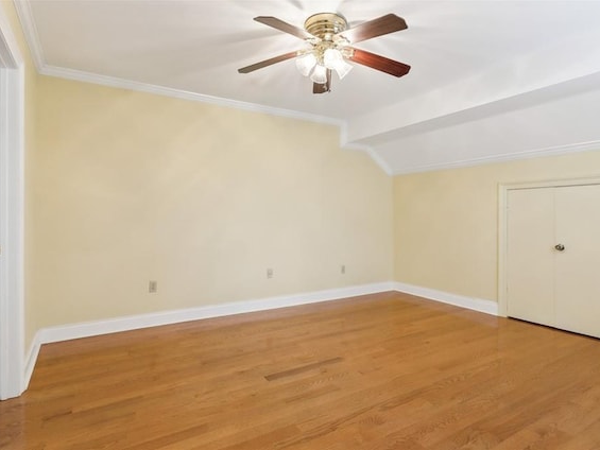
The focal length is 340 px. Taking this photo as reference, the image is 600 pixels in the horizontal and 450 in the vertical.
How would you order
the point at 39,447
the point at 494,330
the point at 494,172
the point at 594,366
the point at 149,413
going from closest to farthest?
the point at 39,447 → the point at 149,413 → the point at 594,366 → the point at 494,330 → the point at 494,172

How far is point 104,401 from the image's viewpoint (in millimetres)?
2258

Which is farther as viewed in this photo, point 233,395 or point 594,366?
point 594,366

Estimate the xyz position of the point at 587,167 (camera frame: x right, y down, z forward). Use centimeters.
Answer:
(300, -60, 354)

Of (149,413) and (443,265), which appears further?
(443,265)

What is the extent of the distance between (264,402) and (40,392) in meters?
1.55

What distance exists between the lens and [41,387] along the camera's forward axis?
2.42m

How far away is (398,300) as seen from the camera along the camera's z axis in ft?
16.2

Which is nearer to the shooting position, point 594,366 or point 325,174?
point 594,366

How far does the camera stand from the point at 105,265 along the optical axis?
3.49 m

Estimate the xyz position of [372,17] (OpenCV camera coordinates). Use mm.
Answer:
(498, -1433, 2355)

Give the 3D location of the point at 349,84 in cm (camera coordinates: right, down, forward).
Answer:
(51, -145, 351)

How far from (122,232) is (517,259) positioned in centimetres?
450

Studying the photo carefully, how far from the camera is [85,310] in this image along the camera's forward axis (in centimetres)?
341

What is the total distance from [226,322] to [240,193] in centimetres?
153

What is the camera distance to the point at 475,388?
2430 millimetres

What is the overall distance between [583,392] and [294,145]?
12.4ft

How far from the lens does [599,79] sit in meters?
2.65

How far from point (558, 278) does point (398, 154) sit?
2542 mm

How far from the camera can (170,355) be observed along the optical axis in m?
3.00

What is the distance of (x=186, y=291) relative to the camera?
12.8ft

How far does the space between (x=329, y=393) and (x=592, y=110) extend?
340 centimetres

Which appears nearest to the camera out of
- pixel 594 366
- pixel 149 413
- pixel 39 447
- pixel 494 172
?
pixel 39 447
